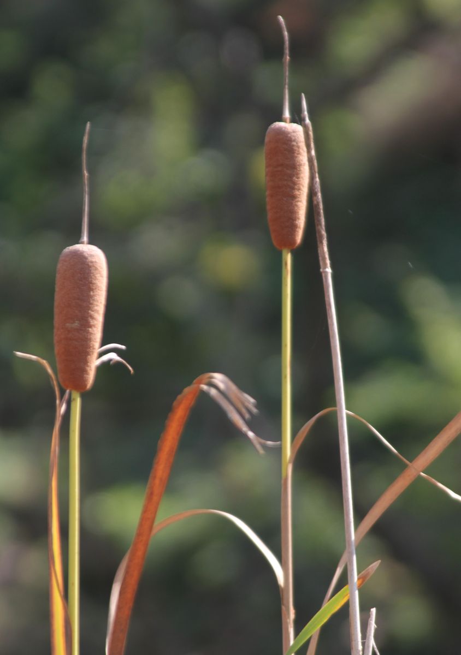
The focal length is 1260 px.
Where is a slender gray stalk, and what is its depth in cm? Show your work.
Position in the image: (84, 186)
Opposite edges: (84, 242), (88, 121)
Size in the image = sqrt((88 - 84)^2 + (242 - 121)^2) = 121 px
Actual size: about 5.5 cm
Distance from the camera = focal length * actual size / size in the image = 1260 * 5.5 / 121 = 57.3 cm
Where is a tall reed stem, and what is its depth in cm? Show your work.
Position in the image: (287, 449)
Opposite edges: (284, 652), (287, 249)
Size in the image = sqrt((287 - 284)^2 + (652 - 249)^2) = 403 px
Actual size: about 18.9 cm
Distance from the camera = focal length * actual size / size in the image = 1260 * 18.9 / 403 = 59.1 cm
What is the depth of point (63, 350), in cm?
57.1
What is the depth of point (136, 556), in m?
0.61
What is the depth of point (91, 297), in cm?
57.9
